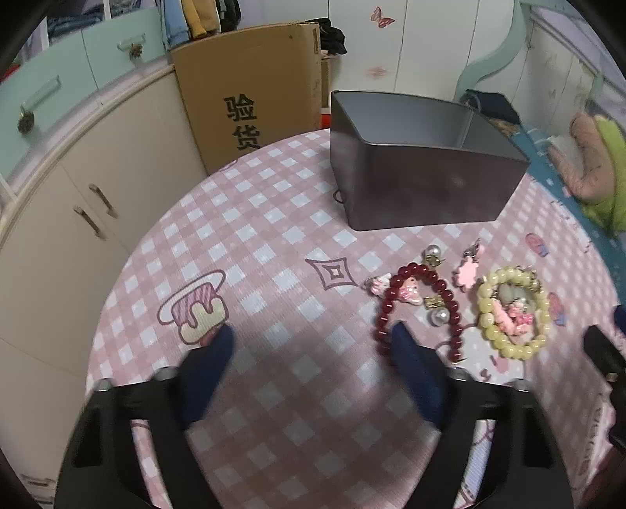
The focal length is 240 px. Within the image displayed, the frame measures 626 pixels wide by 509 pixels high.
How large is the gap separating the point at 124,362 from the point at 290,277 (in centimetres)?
13.0

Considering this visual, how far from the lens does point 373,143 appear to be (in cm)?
10.9

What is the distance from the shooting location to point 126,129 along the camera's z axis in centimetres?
43.7

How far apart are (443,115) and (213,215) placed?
0.746 feet

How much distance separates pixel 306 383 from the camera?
0.374 feet

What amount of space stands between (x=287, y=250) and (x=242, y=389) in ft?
0.298

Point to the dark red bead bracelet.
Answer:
(421,302)

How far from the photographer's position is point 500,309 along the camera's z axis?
0.120 m

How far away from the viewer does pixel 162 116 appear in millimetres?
560

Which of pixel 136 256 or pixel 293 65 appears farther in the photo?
pixel 293 65

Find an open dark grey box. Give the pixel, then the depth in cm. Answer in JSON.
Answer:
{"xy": [423, 188], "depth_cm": 13.5}

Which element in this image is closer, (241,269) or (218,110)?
(241,269)

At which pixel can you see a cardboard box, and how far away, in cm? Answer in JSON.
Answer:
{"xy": [250, 94], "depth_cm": 61.2}

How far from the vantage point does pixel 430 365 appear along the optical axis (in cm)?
7.8

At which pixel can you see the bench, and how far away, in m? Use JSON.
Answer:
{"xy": [274, 219], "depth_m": 0.174}

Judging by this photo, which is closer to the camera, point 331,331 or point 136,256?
point 331,331

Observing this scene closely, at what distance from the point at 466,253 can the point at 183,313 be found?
19.9cm

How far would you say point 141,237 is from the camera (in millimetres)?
600

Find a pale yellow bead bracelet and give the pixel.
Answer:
(513, 309)

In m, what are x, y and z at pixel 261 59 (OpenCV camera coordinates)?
(-0.153, -0.586, 0.502)

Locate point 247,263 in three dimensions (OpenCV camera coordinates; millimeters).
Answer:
(-43, 1, 154)

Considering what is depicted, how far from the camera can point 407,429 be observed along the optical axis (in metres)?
0.098
